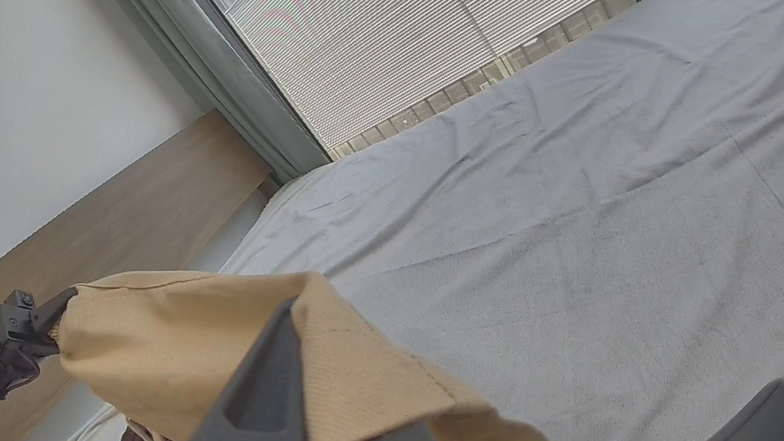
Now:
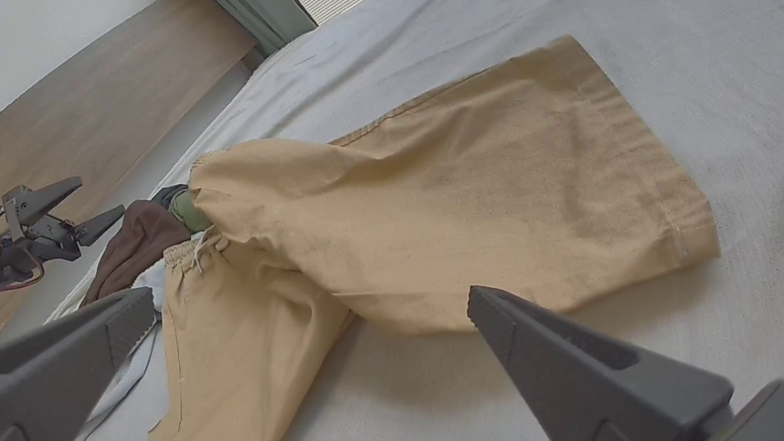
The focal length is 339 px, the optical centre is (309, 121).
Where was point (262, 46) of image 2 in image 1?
[277, 174]
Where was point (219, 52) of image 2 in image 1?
[237, 181]
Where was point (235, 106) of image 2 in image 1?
[254, 240]
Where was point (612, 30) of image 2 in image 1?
[575, 269]
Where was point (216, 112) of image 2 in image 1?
[232, 237]
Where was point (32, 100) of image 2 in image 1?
[65, 224]
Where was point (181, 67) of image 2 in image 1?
[203, 196]
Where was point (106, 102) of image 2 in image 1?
[134, 230]
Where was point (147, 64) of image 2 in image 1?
[172, 193]
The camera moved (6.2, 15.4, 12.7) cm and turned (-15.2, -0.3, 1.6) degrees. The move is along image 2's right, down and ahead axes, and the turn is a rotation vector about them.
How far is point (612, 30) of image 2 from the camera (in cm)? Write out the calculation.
Same point in image 1: (575, 269)
Lens distortion: too large to triangulate
Depth ~ 22.3 cm
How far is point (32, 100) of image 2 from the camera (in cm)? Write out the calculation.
Same point in image 1: (65, 224)
Lens distortion: too large to triangulate
Depth ~ 81.6 cm
